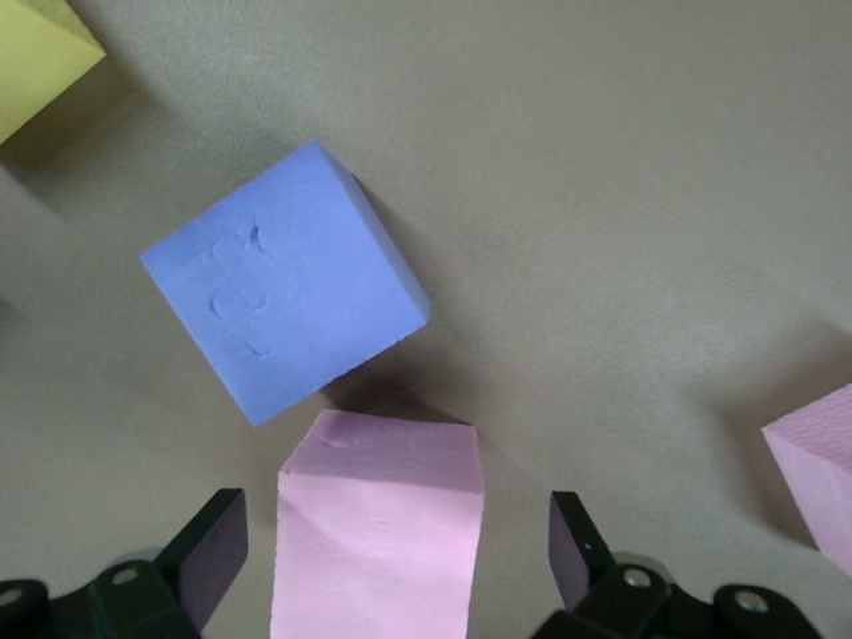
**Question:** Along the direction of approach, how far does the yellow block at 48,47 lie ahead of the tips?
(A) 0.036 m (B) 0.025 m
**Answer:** B

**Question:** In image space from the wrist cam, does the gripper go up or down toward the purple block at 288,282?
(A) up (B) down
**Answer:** A

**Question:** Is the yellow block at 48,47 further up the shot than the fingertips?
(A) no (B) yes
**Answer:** B

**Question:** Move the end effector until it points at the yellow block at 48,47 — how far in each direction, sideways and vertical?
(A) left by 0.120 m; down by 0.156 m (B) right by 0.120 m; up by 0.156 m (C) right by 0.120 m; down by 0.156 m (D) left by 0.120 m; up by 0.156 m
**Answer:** D

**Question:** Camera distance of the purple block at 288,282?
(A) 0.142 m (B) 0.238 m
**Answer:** A

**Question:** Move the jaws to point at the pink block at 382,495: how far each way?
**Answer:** Left by 0.003 m; up by 0.014 m.

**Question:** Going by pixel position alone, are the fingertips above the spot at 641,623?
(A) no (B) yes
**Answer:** B

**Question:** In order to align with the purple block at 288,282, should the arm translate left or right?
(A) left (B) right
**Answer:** A

